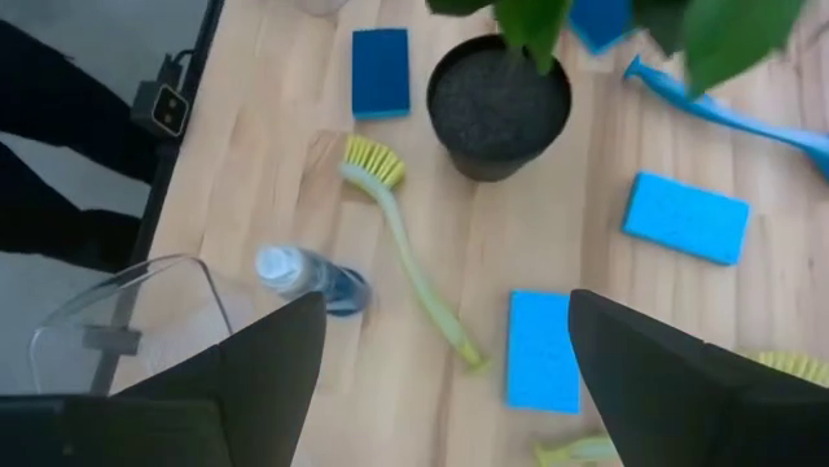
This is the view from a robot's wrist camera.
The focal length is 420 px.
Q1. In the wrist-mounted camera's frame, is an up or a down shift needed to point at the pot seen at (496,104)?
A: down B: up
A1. B

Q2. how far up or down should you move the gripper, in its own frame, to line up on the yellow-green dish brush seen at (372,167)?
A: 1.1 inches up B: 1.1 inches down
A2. B

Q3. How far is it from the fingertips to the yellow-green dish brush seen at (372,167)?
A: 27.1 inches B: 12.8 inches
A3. B

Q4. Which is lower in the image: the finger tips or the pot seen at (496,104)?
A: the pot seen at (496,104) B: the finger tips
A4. B

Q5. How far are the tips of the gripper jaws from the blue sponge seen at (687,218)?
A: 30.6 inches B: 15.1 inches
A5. B

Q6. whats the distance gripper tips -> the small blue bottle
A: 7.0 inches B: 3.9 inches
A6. A

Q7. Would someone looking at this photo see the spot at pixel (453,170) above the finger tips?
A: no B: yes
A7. B

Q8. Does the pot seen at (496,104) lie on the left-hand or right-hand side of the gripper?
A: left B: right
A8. B

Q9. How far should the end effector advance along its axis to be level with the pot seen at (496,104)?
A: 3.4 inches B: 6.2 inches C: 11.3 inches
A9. C

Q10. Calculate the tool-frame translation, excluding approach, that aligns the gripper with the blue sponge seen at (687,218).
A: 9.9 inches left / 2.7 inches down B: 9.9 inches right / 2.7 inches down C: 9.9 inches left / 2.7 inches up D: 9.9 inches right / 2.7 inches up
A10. B

